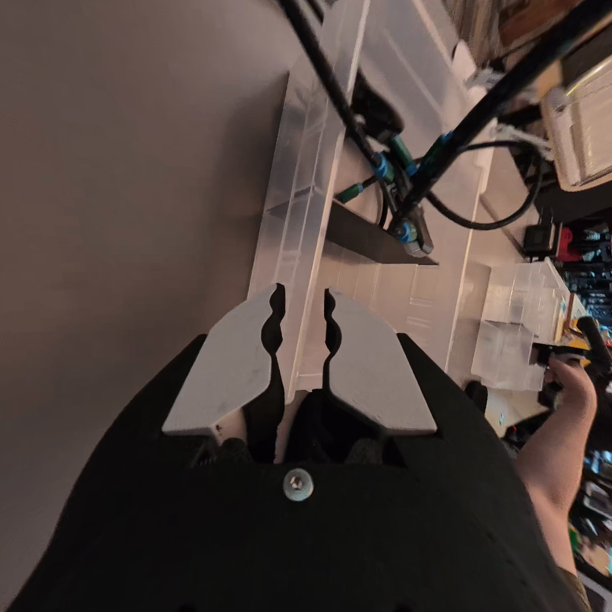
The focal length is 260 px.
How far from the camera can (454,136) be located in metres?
0.137

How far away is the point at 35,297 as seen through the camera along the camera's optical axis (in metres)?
0.149

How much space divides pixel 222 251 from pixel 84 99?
11.6 cm

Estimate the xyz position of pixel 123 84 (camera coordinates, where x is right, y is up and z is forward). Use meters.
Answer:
(-0.116, 0.140, 0.163)

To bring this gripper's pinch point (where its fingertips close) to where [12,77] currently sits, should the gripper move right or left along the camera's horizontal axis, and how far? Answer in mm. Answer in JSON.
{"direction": "left", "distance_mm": 154}

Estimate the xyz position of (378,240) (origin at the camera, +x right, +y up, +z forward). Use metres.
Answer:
(0.071, 0.064, 0.252)

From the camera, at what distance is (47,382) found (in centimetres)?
15.7

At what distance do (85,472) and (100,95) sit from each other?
20.8cm

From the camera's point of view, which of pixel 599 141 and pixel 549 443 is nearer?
pixel 599 141

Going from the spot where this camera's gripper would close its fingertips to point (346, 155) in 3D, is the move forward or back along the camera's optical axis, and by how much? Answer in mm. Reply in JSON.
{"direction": "forward", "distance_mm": 130}

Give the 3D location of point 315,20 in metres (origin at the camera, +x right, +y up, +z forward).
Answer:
(0.009, 0.270, 0.243)

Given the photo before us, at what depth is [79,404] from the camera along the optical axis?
0.551 feet

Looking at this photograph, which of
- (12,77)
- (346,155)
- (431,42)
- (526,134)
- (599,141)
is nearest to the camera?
(12,77)

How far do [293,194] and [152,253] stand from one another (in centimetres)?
10.9

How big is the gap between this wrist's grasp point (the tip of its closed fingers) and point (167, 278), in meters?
0.114

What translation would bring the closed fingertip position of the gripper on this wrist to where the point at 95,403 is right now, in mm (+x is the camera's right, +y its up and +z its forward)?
(-141, -74, 29)

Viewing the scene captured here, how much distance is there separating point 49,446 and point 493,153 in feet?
2.672

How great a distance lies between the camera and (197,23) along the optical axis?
18.4cm

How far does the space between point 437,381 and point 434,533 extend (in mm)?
40

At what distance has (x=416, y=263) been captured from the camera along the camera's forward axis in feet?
0.972

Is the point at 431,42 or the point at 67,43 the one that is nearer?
the point at 67,43

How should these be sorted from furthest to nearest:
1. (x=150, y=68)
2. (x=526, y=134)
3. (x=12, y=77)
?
(x=526, y=134) → (x=150, y=68) → (x=12, y=77)

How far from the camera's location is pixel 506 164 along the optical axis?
0.620 metres

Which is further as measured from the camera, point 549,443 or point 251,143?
point 549,443

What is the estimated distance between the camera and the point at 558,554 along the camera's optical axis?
425mm

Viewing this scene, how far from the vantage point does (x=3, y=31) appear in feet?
0.430

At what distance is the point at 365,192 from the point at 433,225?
0.284 ft
